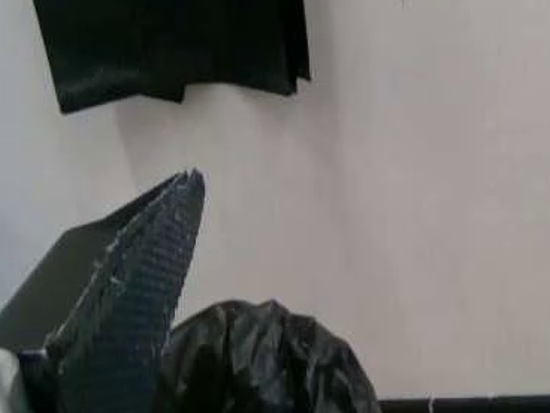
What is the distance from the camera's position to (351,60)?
0.52m

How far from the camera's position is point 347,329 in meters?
0.64

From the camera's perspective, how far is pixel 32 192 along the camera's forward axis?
693mm

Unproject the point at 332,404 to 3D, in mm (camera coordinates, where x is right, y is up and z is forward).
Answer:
(43, -110, 361)

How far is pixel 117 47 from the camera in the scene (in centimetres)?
53.3

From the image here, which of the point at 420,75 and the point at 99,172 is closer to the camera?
the point at 420,75

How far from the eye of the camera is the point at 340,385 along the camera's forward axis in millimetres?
363

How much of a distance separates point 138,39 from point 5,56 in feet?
0.68

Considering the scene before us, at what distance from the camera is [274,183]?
59.5cm

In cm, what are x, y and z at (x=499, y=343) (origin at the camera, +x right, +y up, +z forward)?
(28.4, -13.1, 58.4)

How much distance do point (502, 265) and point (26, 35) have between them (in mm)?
605

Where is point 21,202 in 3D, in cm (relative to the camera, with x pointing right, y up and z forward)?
(-33.5, 0.5, 70.3)

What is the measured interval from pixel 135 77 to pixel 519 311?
49.3 centimetres

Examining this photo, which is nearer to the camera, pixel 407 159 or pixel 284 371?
pixel 284 371

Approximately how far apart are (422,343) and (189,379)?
328mm

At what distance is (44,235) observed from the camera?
0.71m

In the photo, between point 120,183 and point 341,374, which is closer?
point 341,374

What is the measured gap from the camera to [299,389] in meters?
0.39

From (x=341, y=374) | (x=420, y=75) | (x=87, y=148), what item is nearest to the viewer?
(x=341, y=374)

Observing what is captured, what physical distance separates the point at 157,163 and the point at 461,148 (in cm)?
36.7

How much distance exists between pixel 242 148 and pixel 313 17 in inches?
5.80

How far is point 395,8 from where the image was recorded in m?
0.49

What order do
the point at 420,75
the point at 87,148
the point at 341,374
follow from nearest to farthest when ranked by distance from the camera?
the point at 341,374 < the point at 420,75 < the point at 87,148
